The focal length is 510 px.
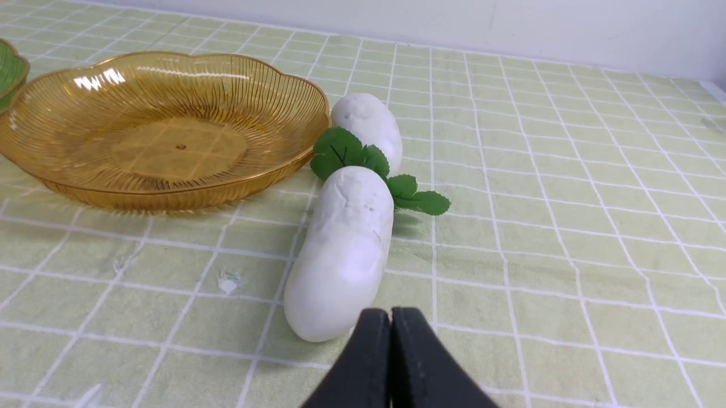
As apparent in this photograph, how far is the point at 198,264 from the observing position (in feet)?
1.091

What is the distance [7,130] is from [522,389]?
38.9cm

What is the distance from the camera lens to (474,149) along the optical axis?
1.650 ft

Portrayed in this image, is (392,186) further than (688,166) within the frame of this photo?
No

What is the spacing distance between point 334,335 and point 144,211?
0.183m

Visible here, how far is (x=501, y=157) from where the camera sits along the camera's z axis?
498 mm

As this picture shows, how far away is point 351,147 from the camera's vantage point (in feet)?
1.209

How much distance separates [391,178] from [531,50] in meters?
0.480

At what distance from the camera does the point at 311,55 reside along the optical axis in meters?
0.656

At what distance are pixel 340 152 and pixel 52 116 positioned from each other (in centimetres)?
24.2

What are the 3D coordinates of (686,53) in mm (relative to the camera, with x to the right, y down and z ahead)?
(448, -230, 741)

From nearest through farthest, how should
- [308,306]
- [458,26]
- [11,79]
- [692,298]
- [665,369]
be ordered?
[308,306] < [665,369] < [692,298] < [11,79] < [458,26]

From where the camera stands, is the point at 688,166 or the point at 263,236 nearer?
the point at 263,236

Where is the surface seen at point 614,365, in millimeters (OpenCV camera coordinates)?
(140, 89, 301)

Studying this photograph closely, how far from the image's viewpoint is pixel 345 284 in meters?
0.268

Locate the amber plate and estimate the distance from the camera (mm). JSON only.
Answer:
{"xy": [169, 147], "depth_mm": 437}

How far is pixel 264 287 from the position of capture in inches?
12.69

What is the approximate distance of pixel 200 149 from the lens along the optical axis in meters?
0.440
